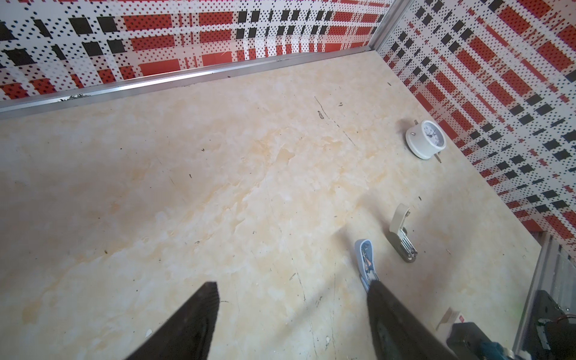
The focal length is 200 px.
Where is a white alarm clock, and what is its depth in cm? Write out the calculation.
Position in the image: (424, 135)
Edges: (410, 149), (441, 129)
Apparent span = √((441 − 410)² + (149 − 129)²) = 37 px
True span ≈ 9.7 cm
Depth = focal length × true span / apparent span = 200 × 9.7 / 37 = 52.4 cm
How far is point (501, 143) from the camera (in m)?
0.577
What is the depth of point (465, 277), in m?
0.408
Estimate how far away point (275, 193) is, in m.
0.348
